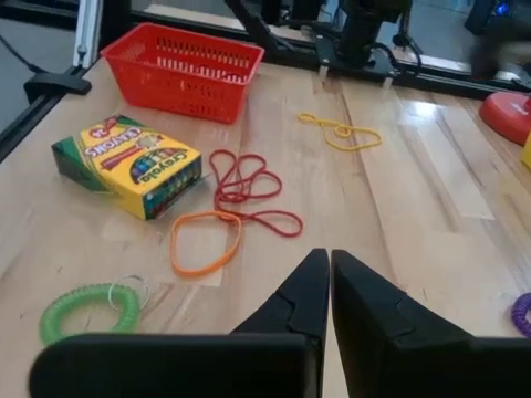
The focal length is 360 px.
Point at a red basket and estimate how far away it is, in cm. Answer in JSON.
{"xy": [164, 77], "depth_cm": 37.0}
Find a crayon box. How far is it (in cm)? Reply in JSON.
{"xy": [122, 159], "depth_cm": 29.0}
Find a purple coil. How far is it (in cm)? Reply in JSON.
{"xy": [530, 300], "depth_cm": 29.1}
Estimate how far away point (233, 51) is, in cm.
44.8
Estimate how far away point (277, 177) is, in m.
0.353
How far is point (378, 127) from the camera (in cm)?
47.5
